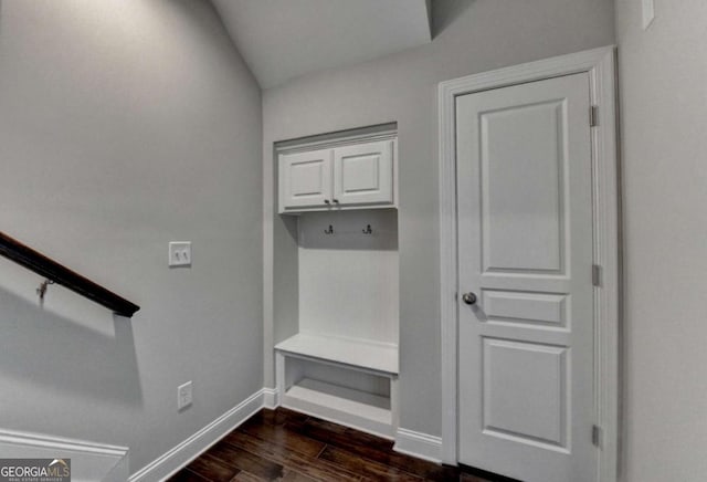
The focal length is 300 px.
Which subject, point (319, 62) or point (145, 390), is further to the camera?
point (319, 62)

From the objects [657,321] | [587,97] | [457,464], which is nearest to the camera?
[657,321]

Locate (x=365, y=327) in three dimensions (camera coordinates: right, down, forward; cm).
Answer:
(9, 64, 221)

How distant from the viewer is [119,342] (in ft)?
4.47

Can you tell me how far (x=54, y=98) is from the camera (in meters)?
1.17

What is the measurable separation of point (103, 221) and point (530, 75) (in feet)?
6.84

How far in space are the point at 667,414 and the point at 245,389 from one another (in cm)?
210

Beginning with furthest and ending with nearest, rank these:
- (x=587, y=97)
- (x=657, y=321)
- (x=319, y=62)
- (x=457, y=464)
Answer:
(x=319, y=62) → (x=457, y=464) → (x=587, y=97) → (x=657, y=321)

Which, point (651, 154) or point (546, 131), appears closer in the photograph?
point (651, 154)

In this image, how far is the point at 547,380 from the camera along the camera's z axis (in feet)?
4.77

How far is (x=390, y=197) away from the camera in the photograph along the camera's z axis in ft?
6.06

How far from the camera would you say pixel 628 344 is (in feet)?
4.20

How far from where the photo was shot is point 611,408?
1.32m

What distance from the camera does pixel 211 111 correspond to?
5.91 ft

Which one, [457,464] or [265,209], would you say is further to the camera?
[265,209]

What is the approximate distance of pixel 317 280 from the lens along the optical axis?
238 cm

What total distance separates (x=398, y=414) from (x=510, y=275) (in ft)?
3.40

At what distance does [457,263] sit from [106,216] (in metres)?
1.69

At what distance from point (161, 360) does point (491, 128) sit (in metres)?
2.06

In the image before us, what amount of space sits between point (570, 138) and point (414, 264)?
96cm

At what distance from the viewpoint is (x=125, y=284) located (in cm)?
139

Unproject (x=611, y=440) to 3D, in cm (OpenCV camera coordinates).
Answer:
(113, 87, 131)

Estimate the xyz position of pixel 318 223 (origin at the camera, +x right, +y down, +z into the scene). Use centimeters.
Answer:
(-27, -13, 237)
